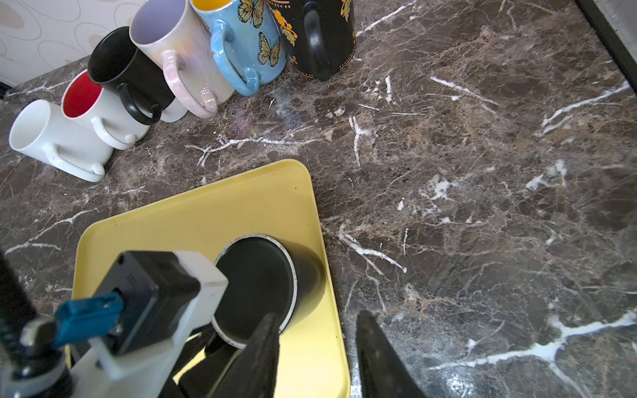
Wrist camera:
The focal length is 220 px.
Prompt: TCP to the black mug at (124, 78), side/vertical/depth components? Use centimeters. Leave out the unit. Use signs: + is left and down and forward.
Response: 24.9, -8.7, 26.6

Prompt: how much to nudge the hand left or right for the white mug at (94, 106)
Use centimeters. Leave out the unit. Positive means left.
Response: 31.7

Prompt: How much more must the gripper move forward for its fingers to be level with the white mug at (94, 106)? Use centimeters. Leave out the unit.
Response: 28.0

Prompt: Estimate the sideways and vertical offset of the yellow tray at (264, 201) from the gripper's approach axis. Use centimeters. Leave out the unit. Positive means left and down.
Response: 6.9, 5.2

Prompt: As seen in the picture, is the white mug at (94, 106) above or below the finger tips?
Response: above

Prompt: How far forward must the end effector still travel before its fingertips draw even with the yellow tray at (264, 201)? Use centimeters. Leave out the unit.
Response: 20.3

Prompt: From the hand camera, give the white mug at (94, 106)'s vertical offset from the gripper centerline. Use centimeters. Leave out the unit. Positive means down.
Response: -5.2

